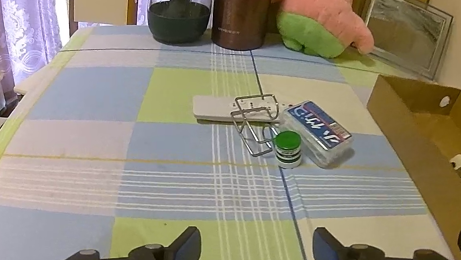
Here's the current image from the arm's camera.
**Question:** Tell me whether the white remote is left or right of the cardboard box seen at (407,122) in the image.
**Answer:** Left

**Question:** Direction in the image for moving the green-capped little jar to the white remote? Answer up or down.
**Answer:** Up

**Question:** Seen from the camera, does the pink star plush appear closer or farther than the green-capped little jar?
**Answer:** Farther

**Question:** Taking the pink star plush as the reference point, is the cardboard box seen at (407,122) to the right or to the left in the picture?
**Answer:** Right

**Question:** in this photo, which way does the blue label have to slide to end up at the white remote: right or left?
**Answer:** Left

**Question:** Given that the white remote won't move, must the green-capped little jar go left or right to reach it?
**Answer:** Left

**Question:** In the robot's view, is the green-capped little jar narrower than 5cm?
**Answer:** Yes

